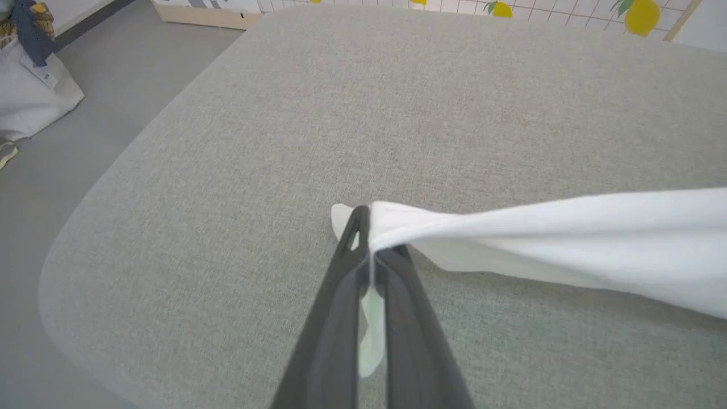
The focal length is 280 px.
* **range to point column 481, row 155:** 0.217 m
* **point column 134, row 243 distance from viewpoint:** 0.215 m
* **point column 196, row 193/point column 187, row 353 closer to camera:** point column 187, row 353
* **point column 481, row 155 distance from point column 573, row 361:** 0.144 m
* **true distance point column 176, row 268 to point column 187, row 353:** 0.059 m
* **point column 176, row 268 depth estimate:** 0.200 m
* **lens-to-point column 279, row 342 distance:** 0.170 m
